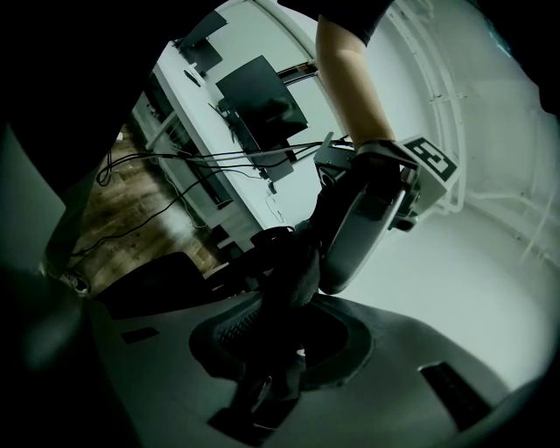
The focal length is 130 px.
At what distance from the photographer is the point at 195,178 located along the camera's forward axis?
3.939 feet

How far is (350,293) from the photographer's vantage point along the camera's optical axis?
4.643ft

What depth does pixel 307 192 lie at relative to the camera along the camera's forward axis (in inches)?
51.31

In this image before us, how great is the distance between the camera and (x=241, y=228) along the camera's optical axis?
1.36 metres

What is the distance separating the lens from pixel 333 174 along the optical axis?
14.2 cm

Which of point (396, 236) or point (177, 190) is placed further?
point (396, 236)

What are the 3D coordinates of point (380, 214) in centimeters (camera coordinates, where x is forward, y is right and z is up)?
(9.6, 8.2, 0.8)

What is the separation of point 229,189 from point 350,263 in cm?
60.5

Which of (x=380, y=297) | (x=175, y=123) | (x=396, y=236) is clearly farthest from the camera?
(x=396, y=236)

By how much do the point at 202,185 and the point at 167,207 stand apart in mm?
441

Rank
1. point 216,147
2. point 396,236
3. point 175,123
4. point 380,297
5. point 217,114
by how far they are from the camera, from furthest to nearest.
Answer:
point 396,236
point 380,297
point 175,123
point 217,114
point 216,147

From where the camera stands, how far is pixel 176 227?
3.158ft

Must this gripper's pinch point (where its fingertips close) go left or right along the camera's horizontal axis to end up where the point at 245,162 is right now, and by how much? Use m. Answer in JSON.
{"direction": "left", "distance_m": 0.232}

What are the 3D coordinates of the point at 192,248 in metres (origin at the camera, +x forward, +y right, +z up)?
(1.026, -0.786, -0.213)

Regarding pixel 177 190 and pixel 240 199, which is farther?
pixel 177 190

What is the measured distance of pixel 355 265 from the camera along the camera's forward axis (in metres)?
0.10

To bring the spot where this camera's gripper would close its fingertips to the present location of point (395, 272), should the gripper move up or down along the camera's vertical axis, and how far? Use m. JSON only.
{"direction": "down", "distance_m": 0.531}

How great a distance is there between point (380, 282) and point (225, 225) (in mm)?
1914

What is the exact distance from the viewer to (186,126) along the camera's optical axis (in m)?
0.44

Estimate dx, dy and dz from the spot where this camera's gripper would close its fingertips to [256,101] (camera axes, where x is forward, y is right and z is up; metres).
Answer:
(0.572, -0.156, 0.858)

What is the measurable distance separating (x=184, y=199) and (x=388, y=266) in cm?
249.2

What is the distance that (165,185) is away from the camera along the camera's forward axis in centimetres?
100.7

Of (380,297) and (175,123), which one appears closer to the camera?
(175,123)

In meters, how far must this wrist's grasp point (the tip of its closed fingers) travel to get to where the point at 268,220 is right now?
0.62

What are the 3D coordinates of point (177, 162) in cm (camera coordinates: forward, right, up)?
(112.3, -111.5, 66.6)

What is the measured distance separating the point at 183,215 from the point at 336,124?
1.77 m

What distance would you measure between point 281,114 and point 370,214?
94.6 cm
